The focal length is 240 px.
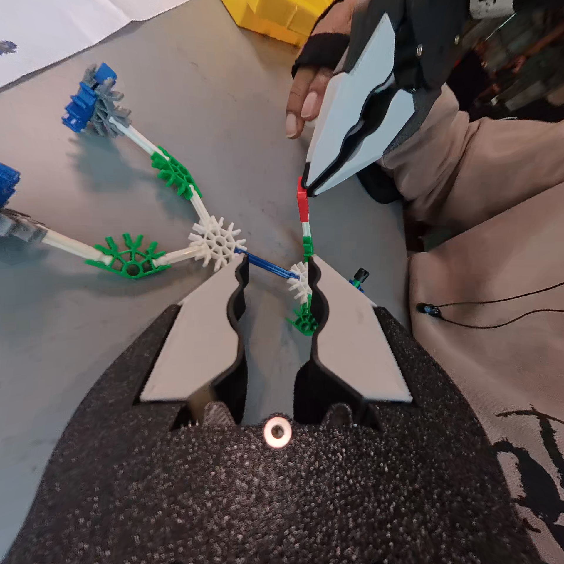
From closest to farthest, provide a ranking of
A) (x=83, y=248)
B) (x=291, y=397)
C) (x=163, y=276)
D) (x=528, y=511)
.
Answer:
(x=83, y=248) < (x=163, y=276) < (x=291, y=397) < (x=528, y=511)

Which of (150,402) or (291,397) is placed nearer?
(150,402)

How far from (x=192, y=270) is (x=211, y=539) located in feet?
0.428

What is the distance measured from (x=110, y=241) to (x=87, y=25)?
0.167m

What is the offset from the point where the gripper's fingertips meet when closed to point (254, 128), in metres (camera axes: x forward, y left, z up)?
(0.086, 0.028, 0.140)

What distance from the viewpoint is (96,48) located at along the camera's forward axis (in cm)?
16.1

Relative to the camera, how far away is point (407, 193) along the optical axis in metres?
0.373

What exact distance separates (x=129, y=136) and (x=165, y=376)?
14.7cm

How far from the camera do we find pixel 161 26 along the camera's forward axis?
0.673 ft

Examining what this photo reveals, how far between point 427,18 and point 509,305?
0.252 metres

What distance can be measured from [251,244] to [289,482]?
0.526ft

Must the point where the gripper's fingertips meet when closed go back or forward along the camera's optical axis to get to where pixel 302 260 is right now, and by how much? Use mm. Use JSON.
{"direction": "forward", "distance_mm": 65}

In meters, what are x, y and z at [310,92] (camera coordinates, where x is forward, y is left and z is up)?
(0.179, -0.022, 0.143)

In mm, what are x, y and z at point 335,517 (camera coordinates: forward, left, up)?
(41, -9, -41)

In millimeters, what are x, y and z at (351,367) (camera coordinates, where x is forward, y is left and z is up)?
(71, -21, -26)

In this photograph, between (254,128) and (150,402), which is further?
(254,128)

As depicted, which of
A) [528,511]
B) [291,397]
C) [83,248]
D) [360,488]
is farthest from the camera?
[528,511]

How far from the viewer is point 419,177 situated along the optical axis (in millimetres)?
345

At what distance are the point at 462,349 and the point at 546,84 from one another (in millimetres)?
7162

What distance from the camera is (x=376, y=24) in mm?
136

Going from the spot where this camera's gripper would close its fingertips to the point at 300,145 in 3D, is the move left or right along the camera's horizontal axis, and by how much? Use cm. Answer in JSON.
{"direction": "right", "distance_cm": 2.3}

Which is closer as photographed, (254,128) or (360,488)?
(360,488)

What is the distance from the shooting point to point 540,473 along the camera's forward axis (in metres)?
0.189

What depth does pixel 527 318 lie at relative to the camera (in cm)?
22.7

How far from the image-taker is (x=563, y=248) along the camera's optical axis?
8.94 inches

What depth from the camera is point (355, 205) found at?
0.318m

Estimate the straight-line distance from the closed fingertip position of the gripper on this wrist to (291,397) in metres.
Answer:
0.095
